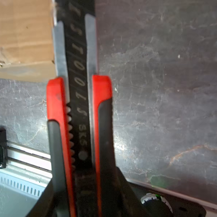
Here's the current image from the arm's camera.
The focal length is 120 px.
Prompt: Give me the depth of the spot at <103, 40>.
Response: 27.2 centimeters

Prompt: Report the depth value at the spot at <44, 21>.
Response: 11.3 centimeters

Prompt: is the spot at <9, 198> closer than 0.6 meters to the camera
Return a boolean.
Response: true

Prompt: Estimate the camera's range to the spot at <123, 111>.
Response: 29.1 centimeters

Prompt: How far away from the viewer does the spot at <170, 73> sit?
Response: 28.2 centimeters

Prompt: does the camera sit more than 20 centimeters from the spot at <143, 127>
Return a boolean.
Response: true

